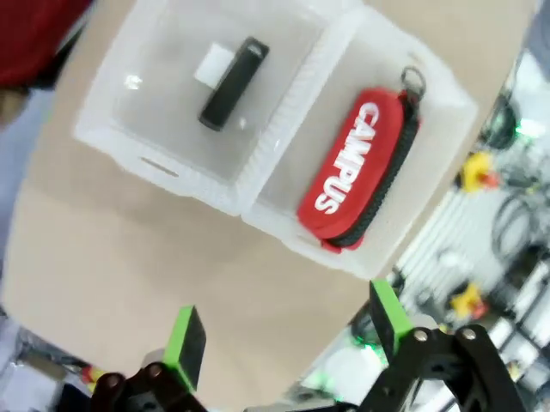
Query: Is the stapler seen at [233, 83] less than 100 millimeters away from where the picture was taken?
Result: no
Query: How far away does the pouch seen at [357, 167] sit from the point where this was shot in millimeters?
Result: 382 millimeters
Query: Please tell me the depth of the spot at [64, 269] as seen from the camera. Measure in millimeters.
Result: 406 millimeters
